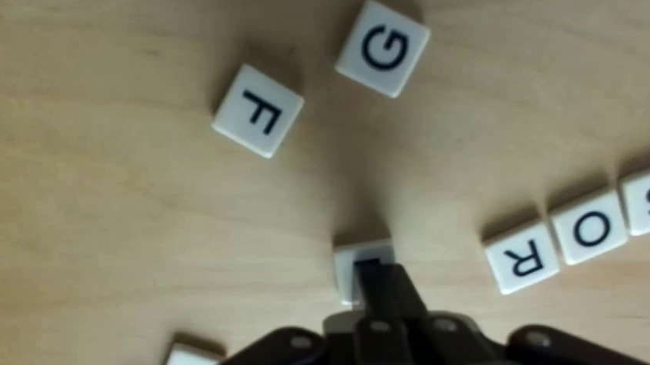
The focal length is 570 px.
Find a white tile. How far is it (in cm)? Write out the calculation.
Pixel: (388, 38)
Edges: (365, 84), (400, 14)
Apparent size = √((400 - 365)² + (84 - 14)²) = 78 px
True size ≈ 1.9 cm
Distance = focal length × true size / apparent size = 570 × 1.9 / 78 = 13.9 cm
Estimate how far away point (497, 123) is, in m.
0.157
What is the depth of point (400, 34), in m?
0.142
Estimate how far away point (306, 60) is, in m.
0.148
